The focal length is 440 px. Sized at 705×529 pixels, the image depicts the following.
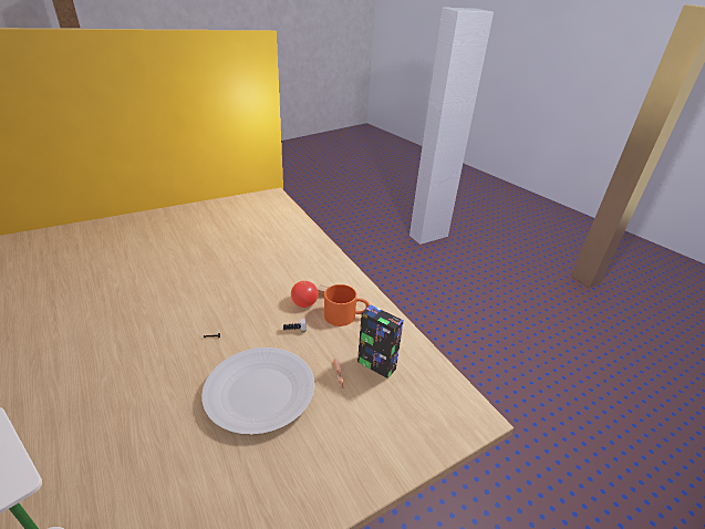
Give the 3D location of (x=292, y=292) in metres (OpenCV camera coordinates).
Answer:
(-0.162, 0.080, 1.227)

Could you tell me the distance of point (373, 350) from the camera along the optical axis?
1.036 metres

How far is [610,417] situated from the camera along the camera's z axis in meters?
1.801

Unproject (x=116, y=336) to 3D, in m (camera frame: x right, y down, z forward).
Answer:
(-0.580, 0.182, 1.132)

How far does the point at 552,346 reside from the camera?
2141 mm

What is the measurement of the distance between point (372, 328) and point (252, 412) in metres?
0.314

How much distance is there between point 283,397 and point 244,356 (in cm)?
15.1

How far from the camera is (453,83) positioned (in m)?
2.331

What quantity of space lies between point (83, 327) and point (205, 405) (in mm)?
443

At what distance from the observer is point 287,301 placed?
4.181 feet

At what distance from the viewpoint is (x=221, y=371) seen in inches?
40.61

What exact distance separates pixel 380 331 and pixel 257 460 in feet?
1.186

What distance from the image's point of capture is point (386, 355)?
40.06 inches

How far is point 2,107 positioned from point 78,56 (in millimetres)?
248

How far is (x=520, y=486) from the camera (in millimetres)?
1543

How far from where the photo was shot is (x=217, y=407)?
0.954 m

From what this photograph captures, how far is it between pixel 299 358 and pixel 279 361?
0.049 metres

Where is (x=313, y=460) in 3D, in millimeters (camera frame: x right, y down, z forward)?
(-76, 390, 874)
